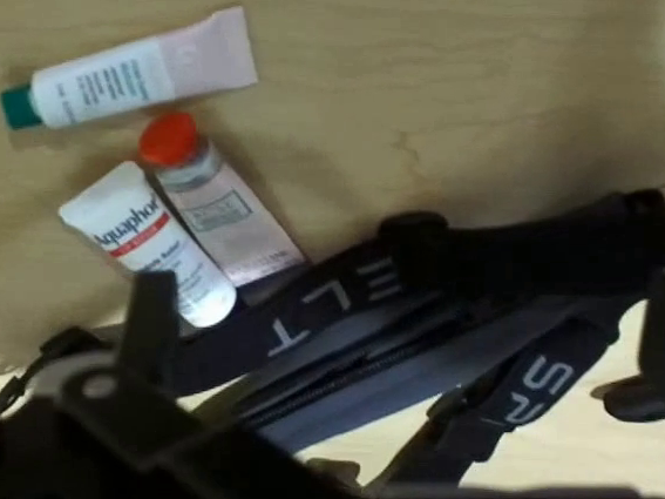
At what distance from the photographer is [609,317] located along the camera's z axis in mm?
313

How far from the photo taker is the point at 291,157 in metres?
0.261

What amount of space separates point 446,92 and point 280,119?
0.048m

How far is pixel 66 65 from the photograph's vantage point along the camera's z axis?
227mm

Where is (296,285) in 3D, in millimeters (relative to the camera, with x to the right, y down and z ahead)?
(-12, 12, 284)

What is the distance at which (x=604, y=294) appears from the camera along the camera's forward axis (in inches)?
10.57

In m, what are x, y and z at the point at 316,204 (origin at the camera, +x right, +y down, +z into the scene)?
(-0.006, -0.014, 0.275)

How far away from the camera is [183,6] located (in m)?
0.222

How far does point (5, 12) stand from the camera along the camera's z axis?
0.708ft

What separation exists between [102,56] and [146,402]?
0.137 meters

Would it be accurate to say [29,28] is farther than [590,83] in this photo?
No

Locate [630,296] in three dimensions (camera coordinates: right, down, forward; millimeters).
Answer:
(89, 14, 270)

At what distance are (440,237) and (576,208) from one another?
0.157 feet

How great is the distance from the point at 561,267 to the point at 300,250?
0.082m

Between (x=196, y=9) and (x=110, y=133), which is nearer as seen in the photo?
(x=196, y=9)

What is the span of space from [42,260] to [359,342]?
0.114 m

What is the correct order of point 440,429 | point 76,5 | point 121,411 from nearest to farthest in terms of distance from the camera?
1. point 121,411
2. point 76,5
3. point 440,429

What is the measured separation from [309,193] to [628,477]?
23.4cm

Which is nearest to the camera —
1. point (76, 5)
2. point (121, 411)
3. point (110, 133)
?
point (121, 411)

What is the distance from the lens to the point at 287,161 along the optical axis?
0.261 metres

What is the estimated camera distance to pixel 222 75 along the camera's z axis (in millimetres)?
233

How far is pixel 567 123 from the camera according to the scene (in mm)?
266

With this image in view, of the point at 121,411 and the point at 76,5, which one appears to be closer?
the point at 121,411
